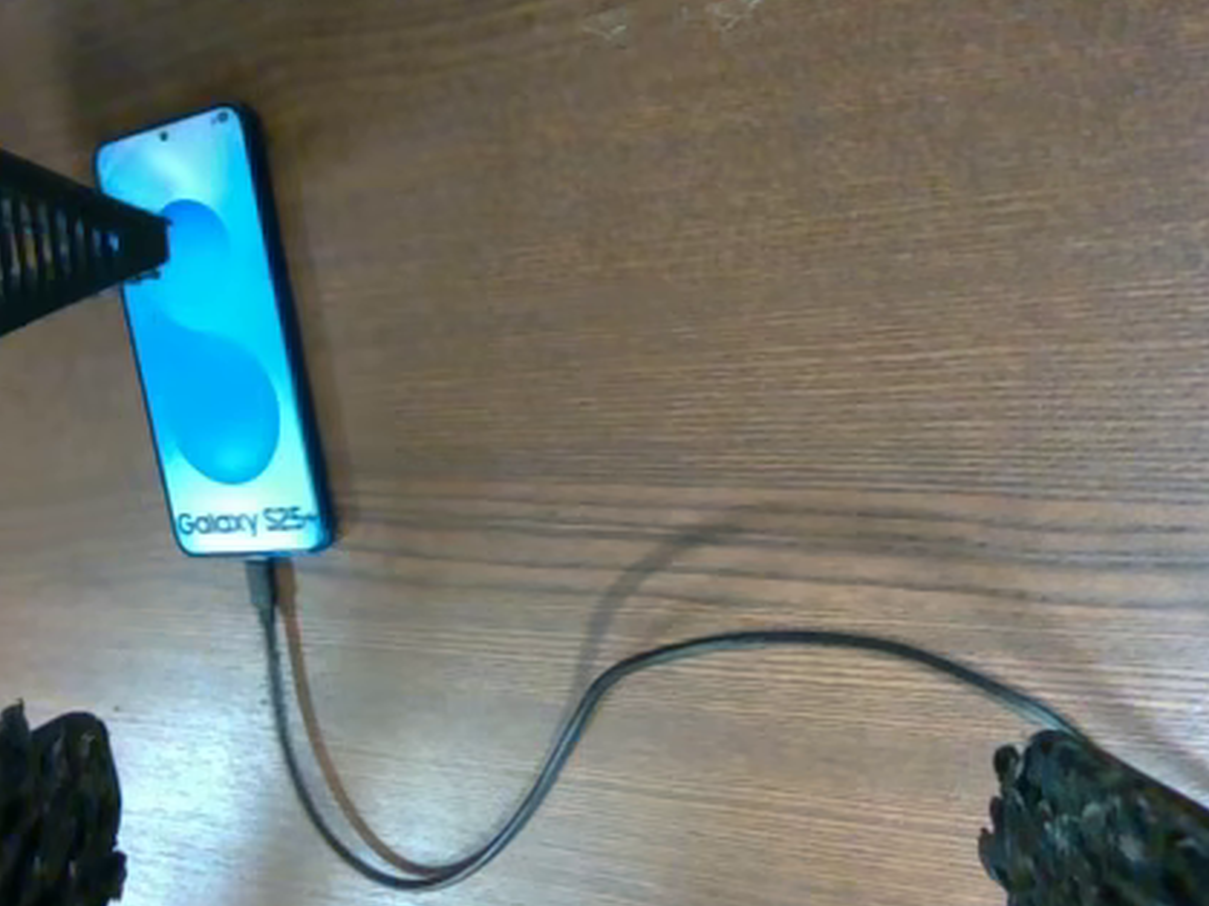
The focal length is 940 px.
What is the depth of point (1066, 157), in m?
0.231
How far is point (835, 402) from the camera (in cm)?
26.4
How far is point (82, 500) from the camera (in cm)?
39.3
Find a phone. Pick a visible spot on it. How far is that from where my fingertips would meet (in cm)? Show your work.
Where the fingertips would meet: pixel (569, 770), depth ≈ 9.5 cm
Phone: pixel (212, 313), depth ≈ 33.5 cm
Ahead = object depth − fingertip depth = 33.5 − 9.5 = 24.0 cm
Right of the fingertips ≈ -12.9 cm
Down from the fingertips ≈ -7.6 cm
Straight-line distance = √(ahead² + right² + down²) = √(24.0² + (-12.9)² + (-7.6)²) = 28.3 cm
